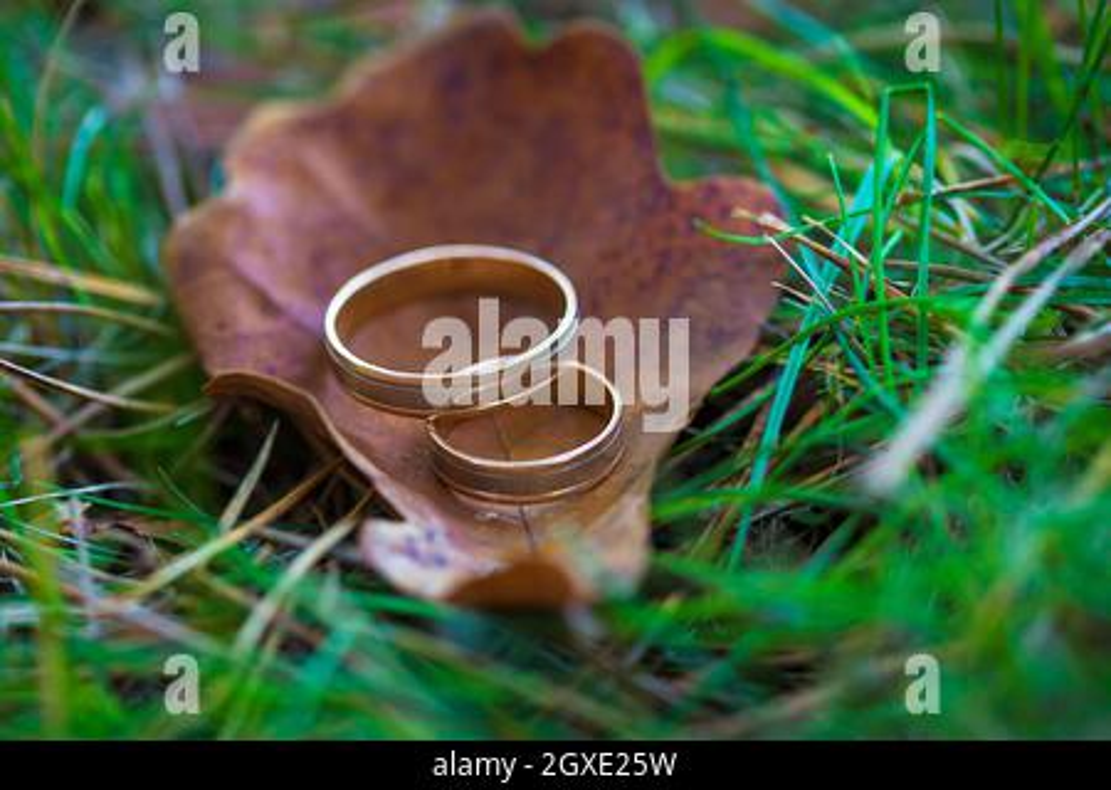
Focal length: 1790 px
The image puts the larger gold ring seen at (x=433, y=295) at a depth of 6 inches.
